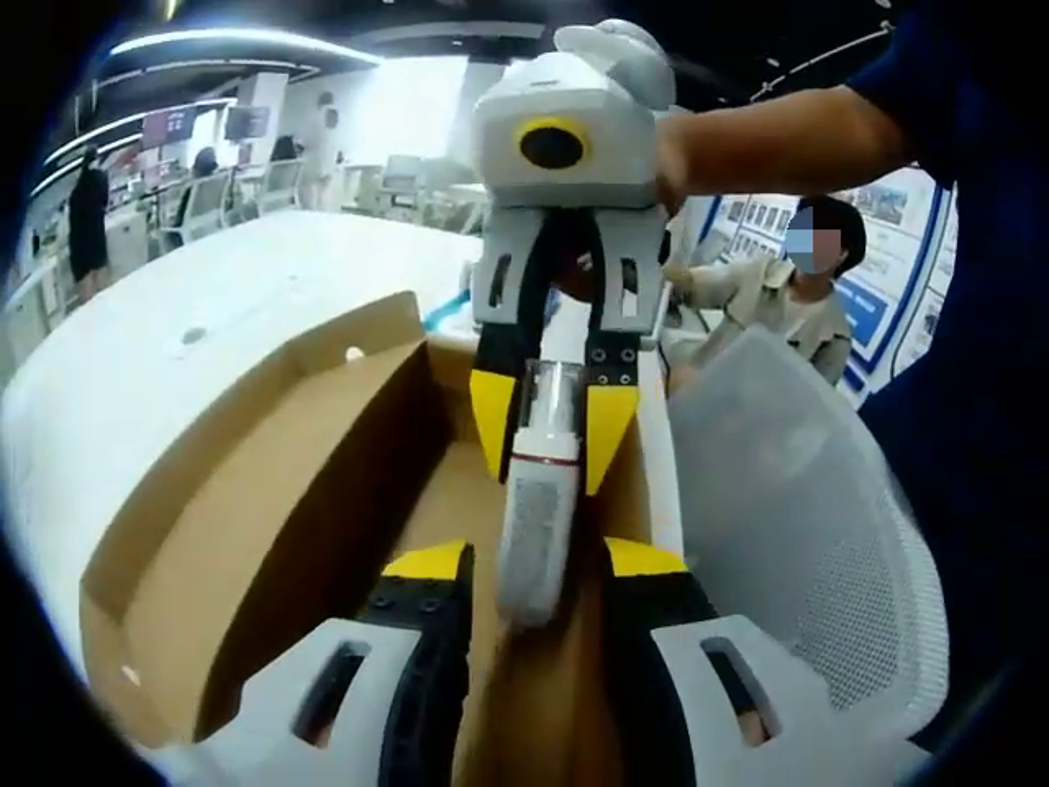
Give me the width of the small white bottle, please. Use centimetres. 2.8 centimetres
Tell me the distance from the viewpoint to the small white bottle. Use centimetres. 13.4 centimetres
